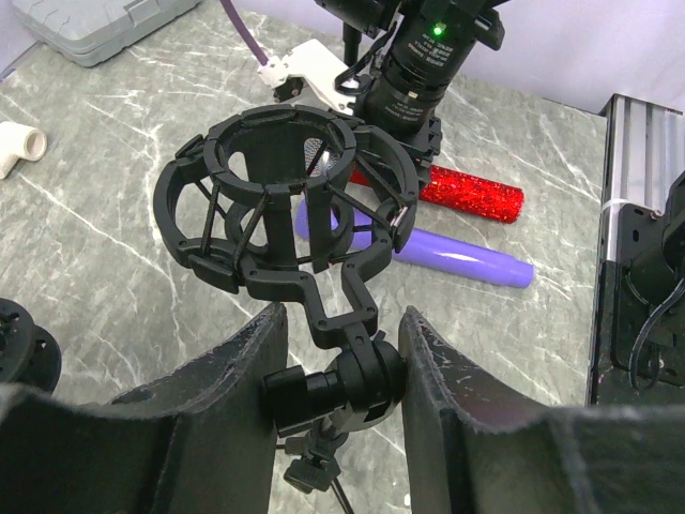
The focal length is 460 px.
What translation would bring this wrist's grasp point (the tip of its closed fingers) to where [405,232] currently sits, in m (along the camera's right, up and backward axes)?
(0.020, 0.027, -0.008)

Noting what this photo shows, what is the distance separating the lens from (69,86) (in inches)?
21.91

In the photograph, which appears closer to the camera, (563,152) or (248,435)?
(248,435)

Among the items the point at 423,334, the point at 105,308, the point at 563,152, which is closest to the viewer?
the point at 423,334

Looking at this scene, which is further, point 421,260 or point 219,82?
point 219,82

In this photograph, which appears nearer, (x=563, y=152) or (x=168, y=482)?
(x=168, y=482)

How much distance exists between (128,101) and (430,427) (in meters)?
0.586

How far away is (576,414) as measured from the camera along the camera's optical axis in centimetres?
3.2

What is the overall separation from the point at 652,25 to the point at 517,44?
0.154m

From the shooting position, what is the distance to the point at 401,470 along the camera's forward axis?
0.371 m

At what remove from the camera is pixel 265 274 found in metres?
0.138

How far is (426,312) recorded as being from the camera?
17.33 inches

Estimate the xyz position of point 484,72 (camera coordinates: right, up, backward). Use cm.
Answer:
(20.5, 26.6, -65.6)

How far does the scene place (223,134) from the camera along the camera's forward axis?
0.544 ft

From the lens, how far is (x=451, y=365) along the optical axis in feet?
0.304

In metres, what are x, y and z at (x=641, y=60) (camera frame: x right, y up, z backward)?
(0.379, 0.249, -0.563)

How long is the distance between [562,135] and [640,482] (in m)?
0.622

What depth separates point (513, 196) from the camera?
1.525 feet

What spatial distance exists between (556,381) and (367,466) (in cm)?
18.9

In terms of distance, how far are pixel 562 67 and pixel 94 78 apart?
1.959ft

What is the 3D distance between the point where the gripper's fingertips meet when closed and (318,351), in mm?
274

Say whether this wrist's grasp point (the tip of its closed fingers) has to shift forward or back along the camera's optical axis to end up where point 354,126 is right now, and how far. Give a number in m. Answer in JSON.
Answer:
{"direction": "forward", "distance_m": 0.028}

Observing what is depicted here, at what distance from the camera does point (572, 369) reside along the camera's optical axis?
0.419 metres

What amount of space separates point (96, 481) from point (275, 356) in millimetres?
72

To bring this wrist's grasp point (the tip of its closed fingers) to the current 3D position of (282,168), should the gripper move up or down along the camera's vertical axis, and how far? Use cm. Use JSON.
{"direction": "up", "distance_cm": 5.4}

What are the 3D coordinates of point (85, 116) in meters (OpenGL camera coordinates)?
(-0.291, 0.160, -0.536)

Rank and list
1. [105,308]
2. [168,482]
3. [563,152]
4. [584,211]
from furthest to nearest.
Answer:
[563,152] > [584,211] > [105,308] > [168,482]
